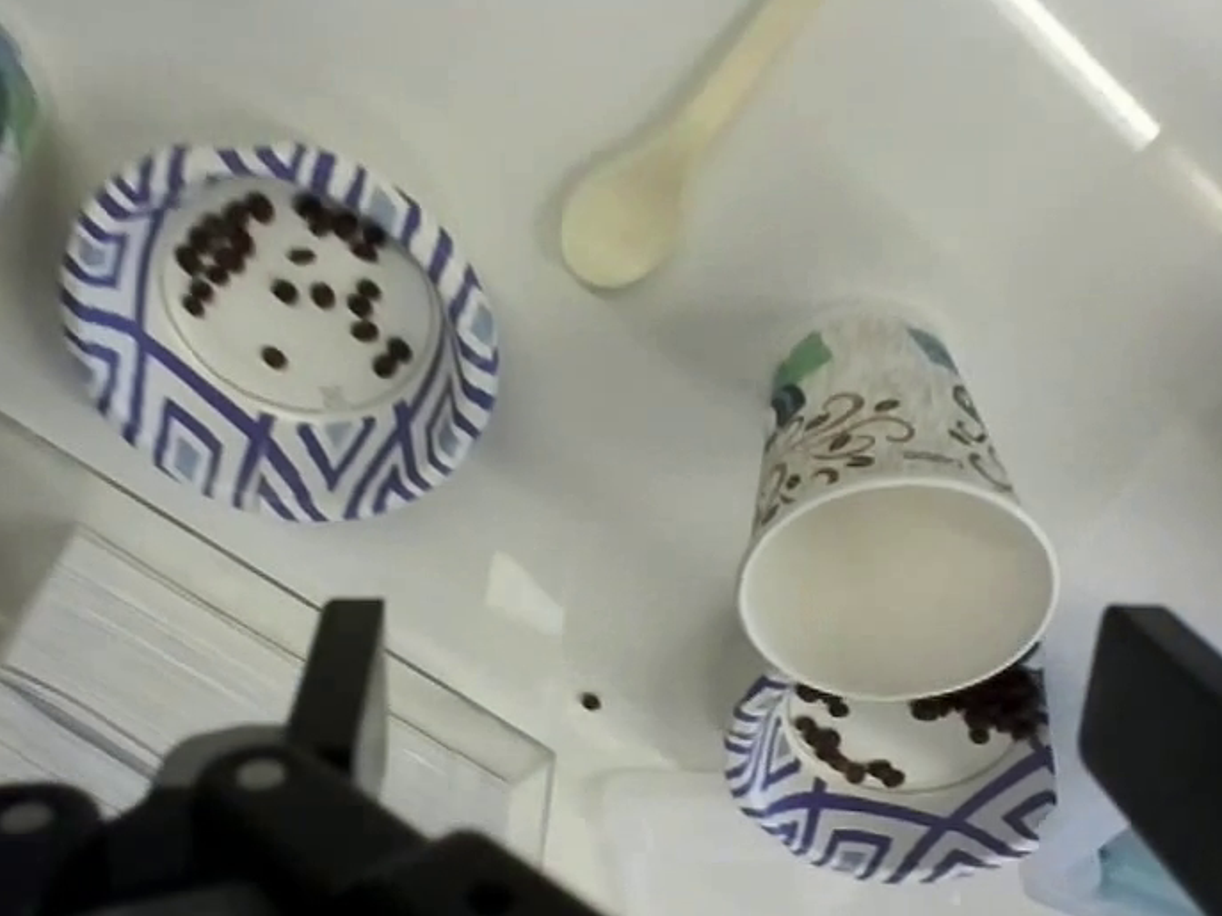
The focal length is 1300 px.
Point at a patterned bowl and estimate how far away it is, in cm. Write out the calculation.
Location: (283, 340)
Opposite edges: (65, 337), (494, 329)
Span in the image = √((494 − 65)² + (337 − 329)²) = 429 px
Real span ≈ 15.2 cm
Depth = focal length × real span ÷ span in the image = 1300 × 15.2 ÷ 429 = 46.1 cm
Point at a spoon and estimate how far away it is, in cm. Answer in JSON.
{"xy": [623, 210], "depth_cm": 42.0}
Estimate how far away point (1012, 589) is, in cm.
33.0
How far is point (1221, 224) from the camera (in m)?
0.40
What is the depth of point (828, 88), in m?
0.39
